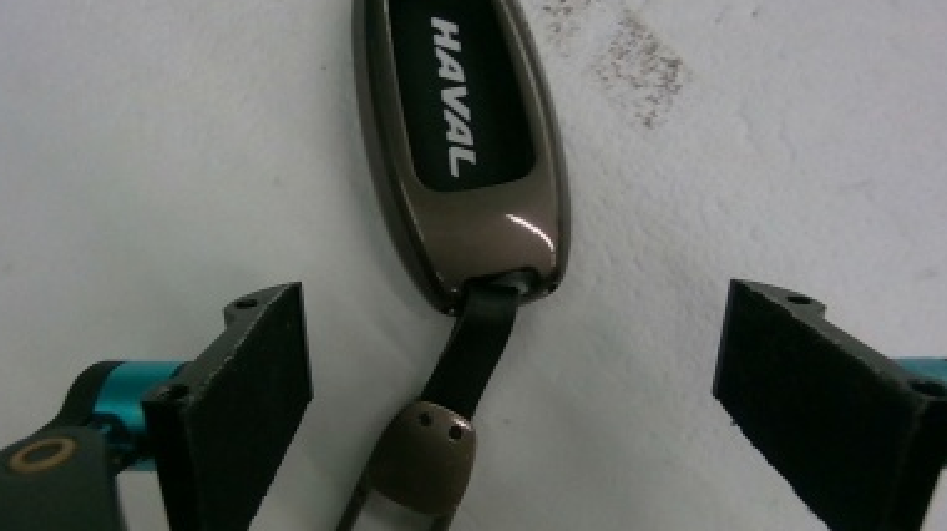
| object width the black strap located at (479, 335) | 1.1 centimetres |
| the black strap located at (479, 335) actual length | 2.7 centimetres |
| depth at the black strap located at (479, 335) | 10.9 centimetres |
